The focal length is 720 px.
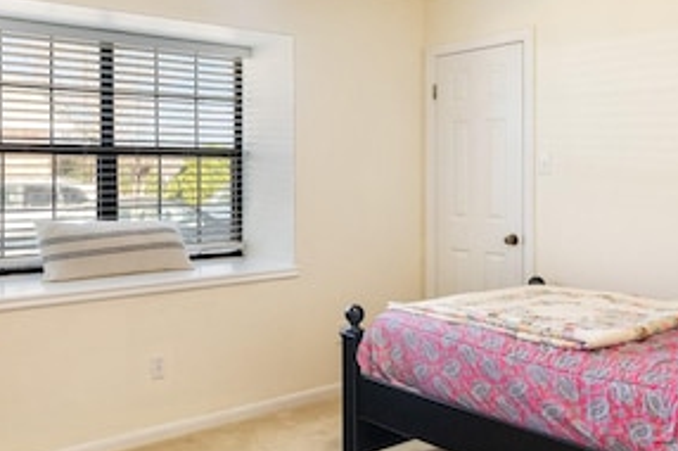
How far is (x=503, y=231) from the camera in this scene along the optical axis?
4193mm

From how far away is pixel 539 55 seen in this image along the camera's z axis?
13.1ft

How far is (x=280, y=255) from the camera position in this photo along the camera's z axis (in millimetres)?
4002

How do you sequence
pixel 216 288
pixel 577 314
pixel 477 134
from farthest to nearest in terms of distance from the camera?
pixel 477 134 > pixel 216 288 > pixel 577 314

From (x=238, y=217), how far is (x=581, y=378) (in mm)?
2423

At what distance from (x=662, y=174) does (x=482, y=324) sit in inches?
56.5

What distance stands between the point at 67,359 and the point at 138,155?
125 cm

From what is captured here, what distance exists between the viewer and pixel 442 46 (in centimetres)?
440

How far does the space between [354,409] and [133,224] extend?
1482mm

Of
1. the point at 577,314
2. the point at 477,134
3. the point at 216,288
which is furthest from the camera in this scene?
the point at 477,134

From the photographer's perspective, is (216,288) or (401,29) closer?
(216,288)

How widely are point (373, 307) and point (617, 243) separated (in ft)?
4.48

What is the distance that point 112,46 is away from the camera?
3605mm

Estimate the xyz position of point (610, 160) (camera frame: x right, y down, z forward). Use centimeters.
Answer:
(132, -33, 377)

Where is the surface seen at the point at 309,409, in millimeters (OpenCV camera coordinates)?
(-179, 984, 3884)

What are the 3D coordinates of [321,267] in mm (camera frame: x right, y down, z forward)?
(-120, 230, 4044)

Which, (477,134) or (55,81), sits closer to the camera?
(55,81)

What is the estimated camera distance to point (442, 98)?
4436 millimetres

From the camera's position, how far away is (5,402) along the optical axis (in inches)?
111

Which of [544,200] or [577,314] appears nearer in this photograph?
[577,314]

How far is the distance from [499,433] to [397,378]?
0.47 meters

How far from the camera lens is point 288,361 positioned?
12.7ft

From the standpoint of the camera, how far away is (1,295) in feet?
9.48
